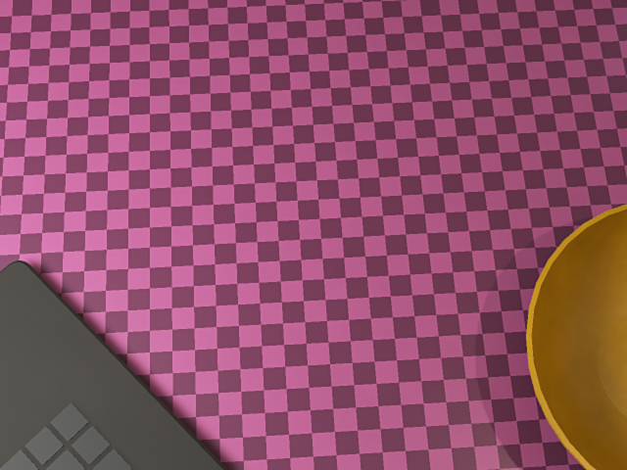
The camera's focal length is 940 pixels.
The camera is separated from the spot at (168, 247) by 60.5 cm.
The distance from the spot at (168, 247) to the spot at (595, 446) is 28.9 cm.
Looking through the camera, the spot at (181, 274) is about 59.8 cm away.
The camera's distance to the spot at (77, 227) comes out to 60.8 cm.
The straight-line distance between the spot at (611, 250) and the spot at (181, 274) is 27.1 cm.
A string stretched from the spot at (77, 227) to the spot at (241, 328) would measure 12.7 cm.
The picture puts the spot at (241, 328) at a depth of 58.7 cm.
